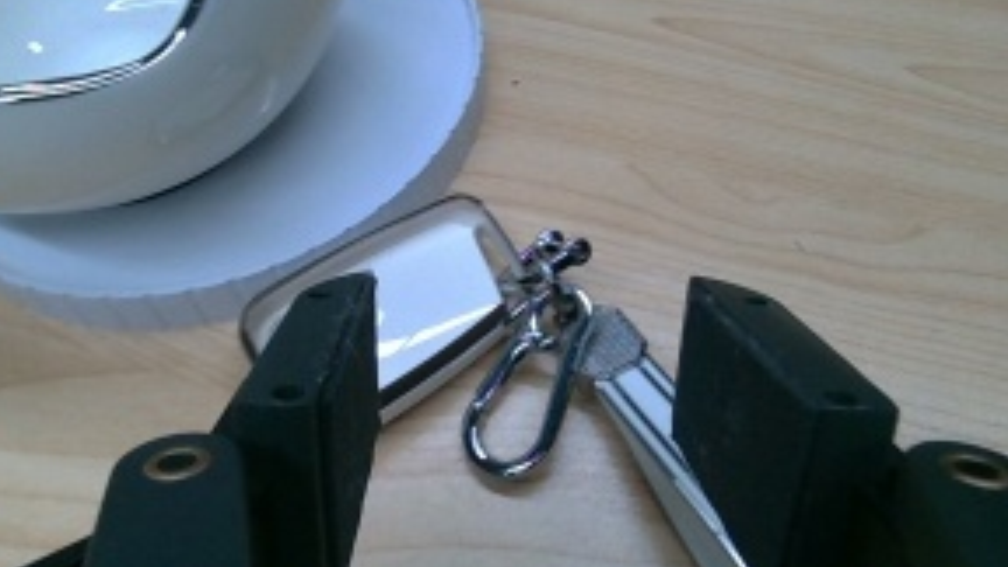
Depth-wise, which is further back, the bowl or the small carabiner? the bowl
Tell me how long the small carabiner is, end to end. 4.5cm
